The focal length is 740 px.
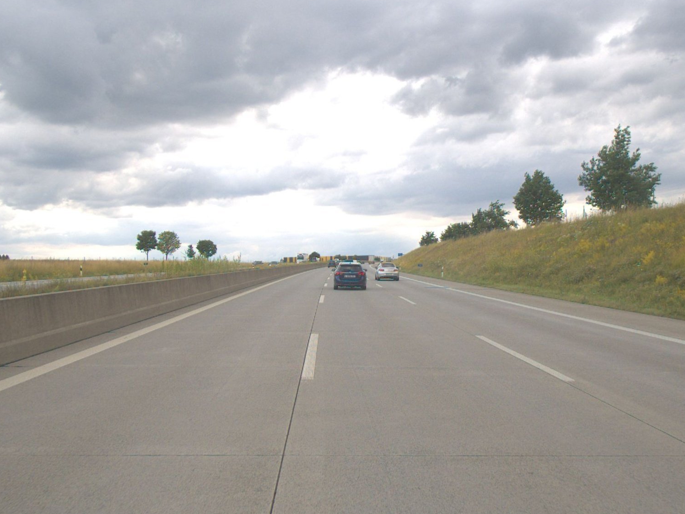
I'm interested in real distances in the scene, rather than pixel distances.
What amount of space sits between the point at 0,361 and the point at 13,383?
162cm

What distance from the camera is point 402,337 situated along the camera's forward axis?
15.0 meters

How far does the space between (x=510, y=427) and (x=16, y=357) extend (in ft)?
25.5

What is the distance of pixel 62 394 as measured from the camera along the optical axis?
27.5 feet

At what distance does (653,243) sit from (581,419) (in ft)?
119

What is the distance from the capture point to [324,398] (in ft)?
27.0

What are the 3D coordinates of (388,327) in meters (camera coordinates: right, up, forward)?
(1.08, -1.56, 17.27)

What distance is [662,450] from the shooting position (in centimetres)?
600

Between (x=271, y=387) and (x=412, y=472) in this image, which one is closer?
(x=412, y=472)

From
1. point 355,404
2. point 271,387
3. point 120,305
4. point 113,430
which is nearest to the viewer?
point 113,430

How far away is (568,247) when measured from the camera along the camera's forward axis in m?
53.1

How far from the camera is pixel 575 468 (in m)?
5.57

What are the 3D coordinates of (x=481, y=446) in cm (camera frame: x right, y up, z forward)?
(116, -150, 613)

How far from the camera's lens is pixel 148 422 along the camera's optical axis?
7019 mm

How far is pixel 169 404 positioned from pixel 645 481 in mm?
4810

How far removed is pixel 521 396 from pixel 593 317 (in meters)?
12.7

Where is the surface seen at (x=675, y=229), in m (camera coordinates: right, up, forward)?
(18.31, 1.43, 40.27)

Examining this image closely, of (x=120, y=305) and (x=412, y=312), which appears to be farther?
(x=412, y=312)

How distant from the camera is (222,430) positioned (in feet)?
22.2

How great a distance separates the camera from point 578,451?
19.5 ft

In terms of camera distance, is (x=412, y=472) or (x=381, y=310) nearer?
(x=412, y=472)

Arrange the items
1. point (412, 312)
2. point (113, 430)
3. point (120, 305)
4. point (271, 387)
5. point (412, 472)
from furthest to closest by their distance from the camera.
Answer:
1. point (412, 312)
2. point (120, 305)
3. point (271, 387)
4. point (113, 430)
5. point (412, 472)

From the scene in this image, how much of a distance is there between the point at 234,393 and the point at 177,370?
6.68 ft
